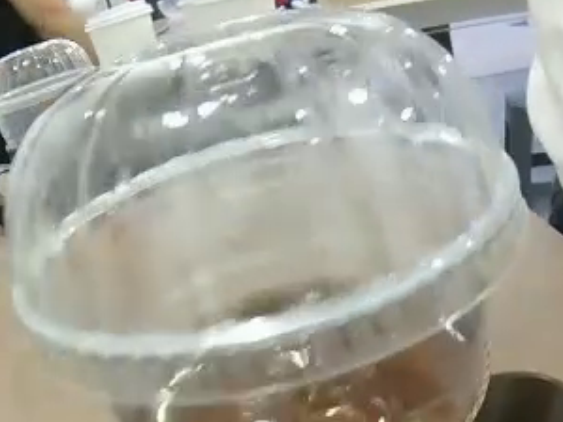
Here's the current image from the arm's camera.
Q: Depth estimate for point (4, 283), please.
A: 550mm from the camera.
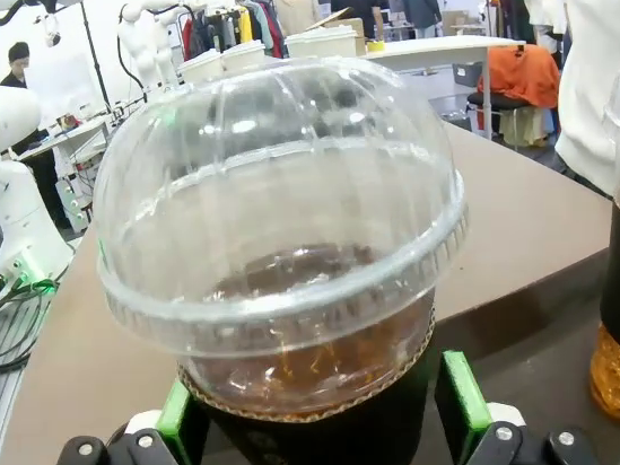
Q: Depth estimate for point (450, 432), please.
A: 108mm from the camera.
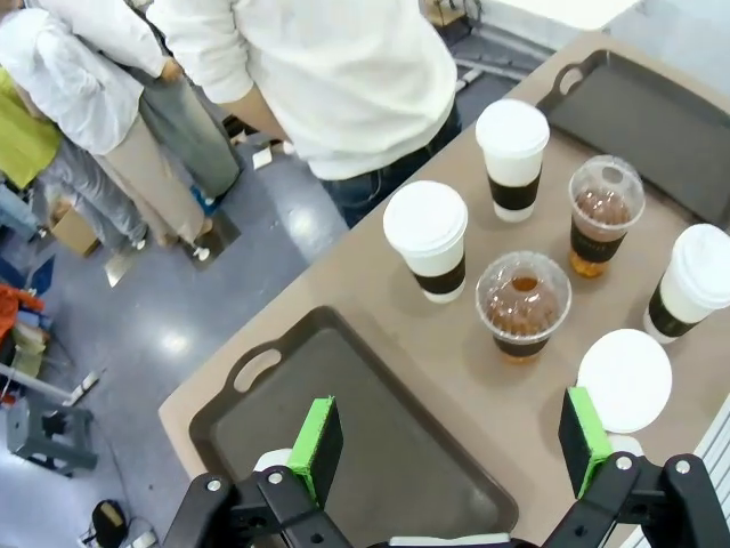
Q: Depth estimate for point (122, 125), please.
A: 1379mm from the camera.
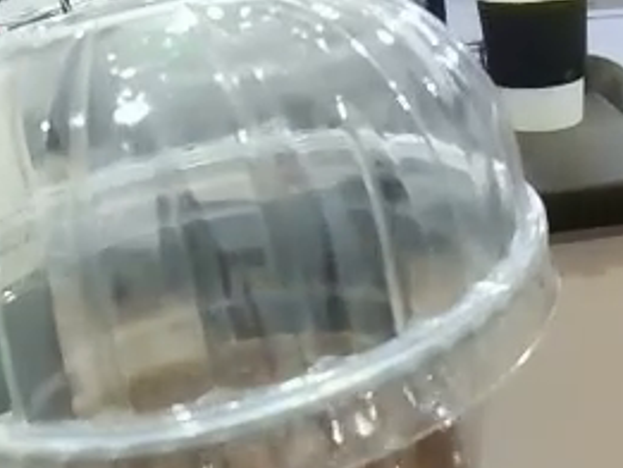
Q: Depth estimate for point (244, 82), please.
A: 85mm from the camera.
